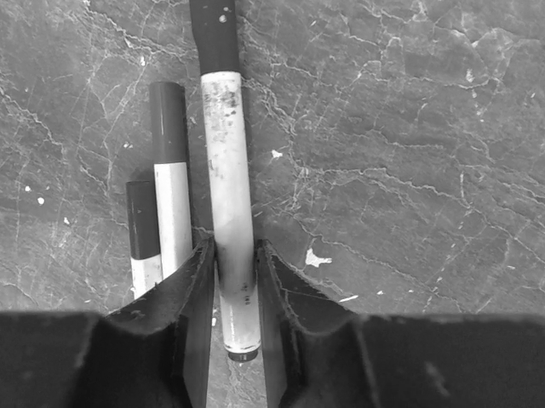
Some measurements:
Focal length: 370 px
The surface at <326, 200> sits 152 mm from the camera.
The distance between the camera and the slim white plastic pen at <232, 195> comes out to 136 mm.
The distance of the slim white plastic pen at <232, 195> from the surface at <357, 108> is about 60 mm.
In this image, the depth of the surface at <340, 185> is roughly 151 mm.
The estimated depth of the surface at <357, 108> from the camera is 146 mm.
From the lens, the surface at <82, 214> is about 149 mm away.
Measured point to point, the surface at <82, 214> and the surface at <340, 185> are 108 mm apart.
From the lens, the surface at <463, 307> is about 161 mm away.
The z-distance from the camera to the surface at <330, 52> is 142 mm.
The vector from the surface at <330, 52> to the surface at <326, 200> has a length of 57 mm.
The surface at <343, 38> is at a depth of 142 mm.
